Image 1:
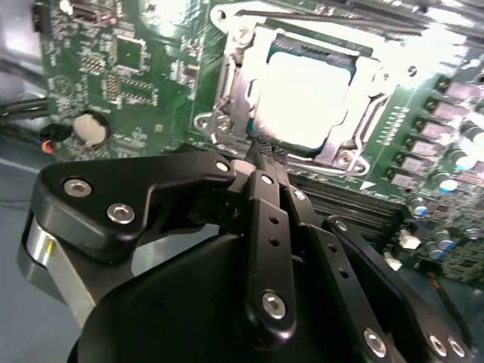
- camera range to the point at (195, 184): 9.9 centimeters
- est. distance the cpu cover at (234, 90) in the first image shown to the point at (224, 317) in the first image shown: 11.6 centimeters
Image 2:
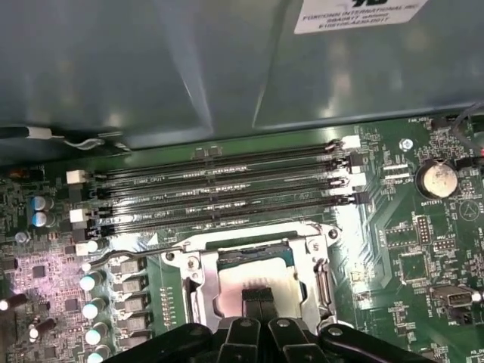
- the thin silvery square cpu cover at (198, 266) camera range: 16.6 centimeters
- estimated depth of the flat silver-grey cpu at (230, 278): 16.4 centimeters
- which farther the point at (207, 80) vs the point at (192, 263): The point at (192, 263)
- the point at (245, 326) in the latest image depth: 10.7 centimeters
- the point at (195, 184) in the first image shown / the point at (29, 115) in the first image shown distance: 16.6 centimeters
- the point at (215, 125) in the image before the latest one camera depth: 16.6 centimeters
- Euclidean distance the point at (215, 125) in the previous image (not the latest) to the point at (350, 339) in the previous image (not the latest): 12.6 centimeters
